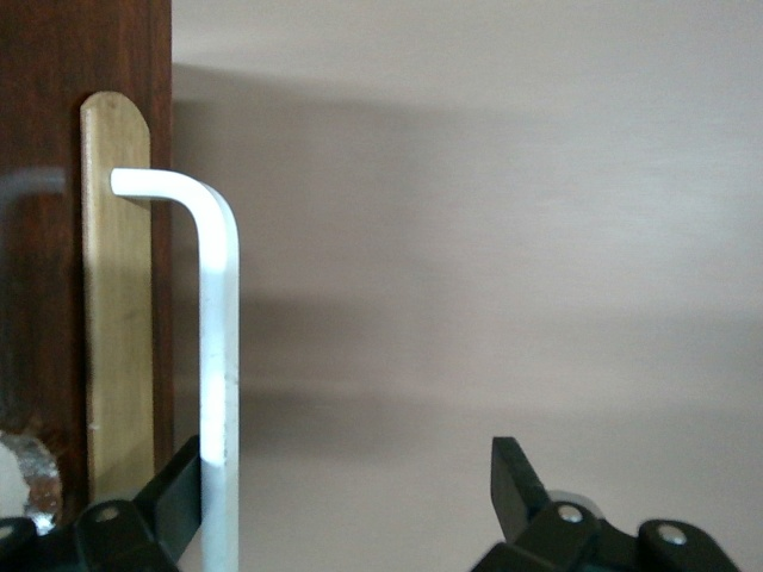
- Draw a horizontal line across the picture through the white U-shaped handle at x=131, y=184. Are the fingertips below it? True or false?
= True.
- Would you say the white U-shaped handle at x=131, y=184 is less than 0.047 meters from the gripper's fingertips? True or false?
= False.
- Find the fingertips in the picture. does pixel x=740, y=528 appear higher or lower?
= Lower.
